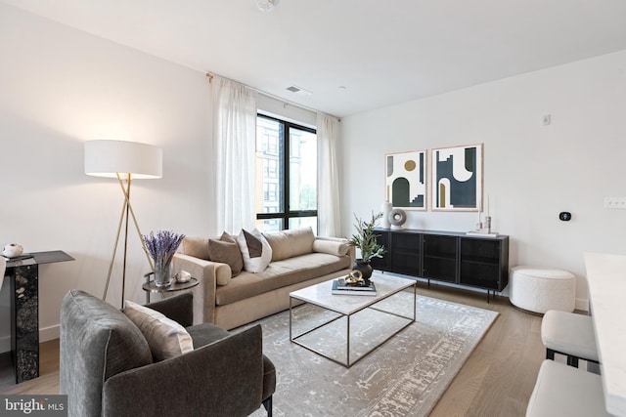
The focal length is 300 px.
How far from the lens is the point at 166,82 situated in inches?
127

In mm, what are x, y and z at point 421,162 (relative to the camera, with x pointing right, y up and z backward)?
(1615, 687, -4410)

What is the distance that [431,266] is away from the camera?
157 inches

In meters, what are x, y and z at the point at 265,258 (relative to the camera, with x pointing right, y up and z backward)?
(-0.52, -0.54, -3.21)

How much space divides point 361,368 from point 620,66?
396 cm

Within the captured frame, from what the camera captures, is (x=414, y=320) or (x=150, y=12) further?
(x=414, y=320)

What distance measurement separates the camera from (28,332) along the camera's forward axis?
2.00 metres

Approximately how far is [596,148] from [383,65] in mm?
2456

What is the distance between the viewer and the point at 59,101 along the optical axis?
2562 mm

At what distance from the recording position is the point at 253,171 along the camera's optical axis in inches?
156

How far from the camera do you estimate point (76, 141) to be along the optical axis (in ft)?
8.73

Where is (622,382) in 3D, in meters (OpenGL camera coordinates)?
(0.63, -0.36, -0.60)

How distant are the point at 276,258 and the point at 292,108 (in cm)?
238

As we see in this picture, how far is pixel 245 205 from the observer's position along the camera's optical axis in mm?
3900

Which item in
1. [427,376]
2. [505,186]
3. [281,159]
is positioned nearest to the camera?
[427,376]

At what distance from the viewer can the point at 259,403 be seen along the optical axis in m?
1.37

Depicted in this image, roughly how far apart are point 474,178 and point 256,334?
3688 millimetres

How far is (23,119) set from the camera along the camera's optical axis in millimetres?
2408

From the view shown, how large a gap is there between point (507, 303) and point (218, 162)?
3.90 metres

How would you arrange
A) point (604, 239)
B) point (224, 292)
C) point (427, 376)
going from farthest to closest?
point (604, 239) > point (224, 292) > point (427, 376)

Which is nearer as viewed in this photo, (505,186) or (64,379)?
(64,379)

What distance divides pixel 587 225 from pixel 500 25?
2.34m

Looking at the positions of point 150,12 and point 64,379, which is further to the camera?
point 150,12
